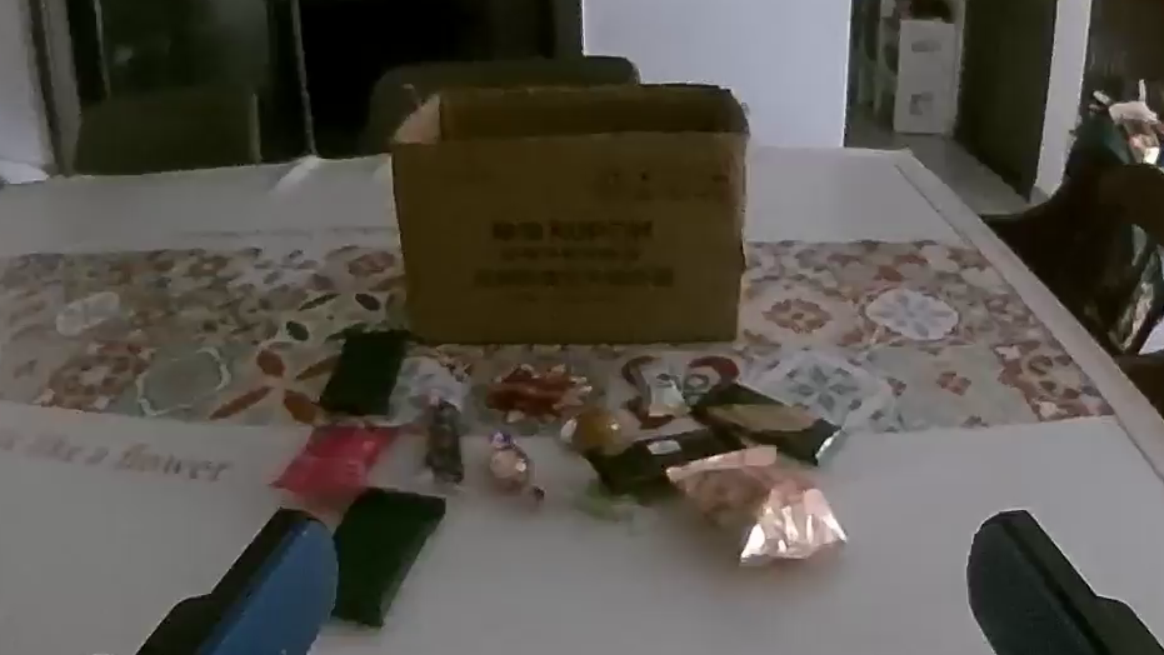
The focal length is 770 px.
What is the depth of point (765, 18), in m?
1.607
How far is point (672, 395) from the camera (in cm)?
46.6
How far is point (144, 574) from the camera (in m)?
0.317
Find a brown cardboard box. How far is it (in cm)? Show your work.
Pixel: (554, 216)
Edge pixels: (398, 216), (743, 212)
Size in the image = √((743 − 398)² + (216 − 212)²) = 345 px
Actual size ≈ 22.3 cm
Distance from the camera = focal length × actual size ÷ size in the image = 770 × 22.3 ÷ 345 = 49.8 cm
